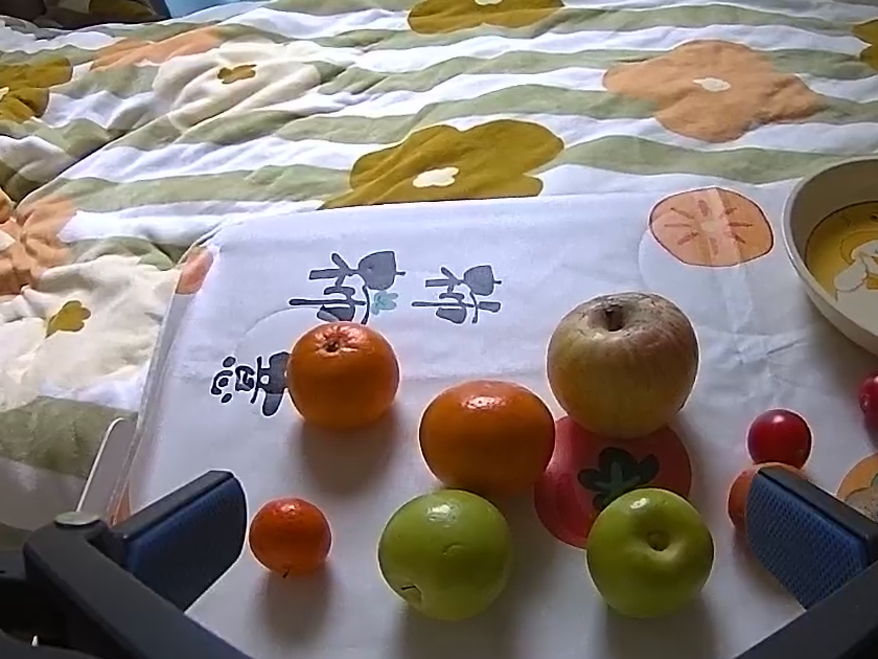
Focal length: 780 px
**Question:** Which direction, left or right as seen by the camera, moves the large yellow-brown apple at <622, 360> horizontally farther from the round green apple at <442, 553>?
**Answer:** right

**Question:** With x increasing toward the image's left edge, which of the large yellow-brown apple at <622, 360> or the round green apple at <442, 553> has the smaller x?
**Answer:** the large yellow-brown apple

